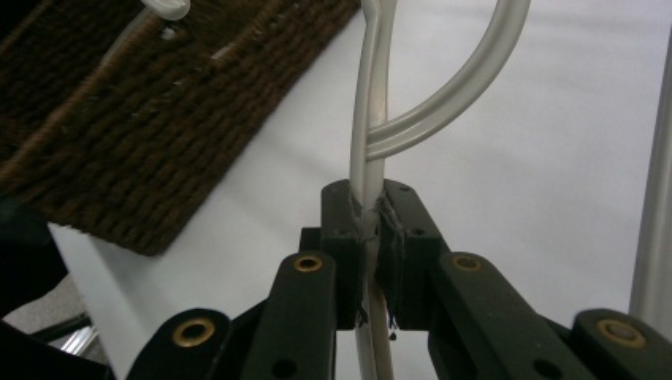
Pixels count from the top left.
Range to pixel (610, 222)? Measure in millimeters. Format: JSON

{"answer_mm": 167}

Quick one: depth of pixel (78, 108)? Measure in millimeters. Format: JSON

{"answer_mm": 203}

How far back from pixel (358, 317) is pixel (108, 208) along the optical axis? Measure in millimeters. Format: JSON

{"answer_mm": 158}

